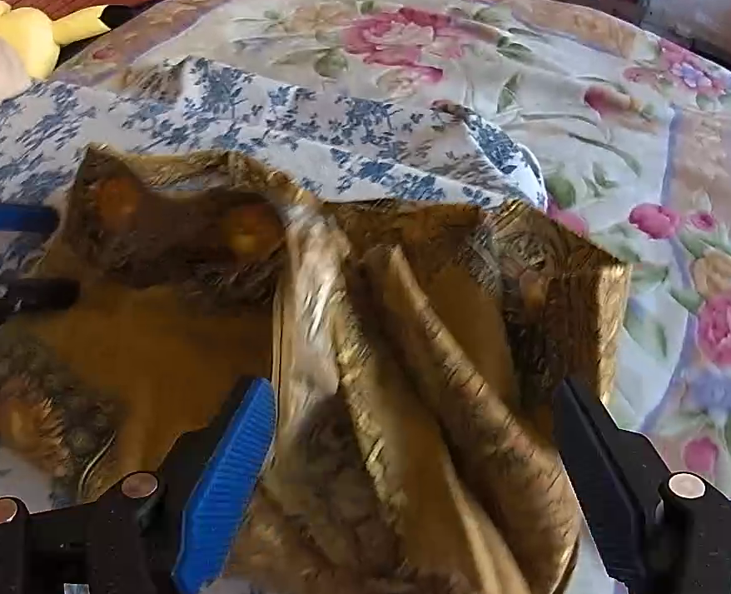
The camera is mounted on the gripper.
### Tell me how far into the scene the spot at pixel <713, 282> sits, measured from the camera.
65.3 cm

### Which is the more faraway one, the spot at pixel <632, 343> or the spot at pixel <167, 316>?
the spot at pixel <632, 343>

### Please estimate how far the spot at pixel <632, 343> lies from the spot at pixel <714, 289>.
19.9 cm

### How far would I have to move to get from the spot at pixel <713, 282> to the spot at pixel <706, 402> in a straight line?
21.4 cm

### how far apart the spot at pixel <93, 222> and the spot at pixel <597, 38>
124.6 cm

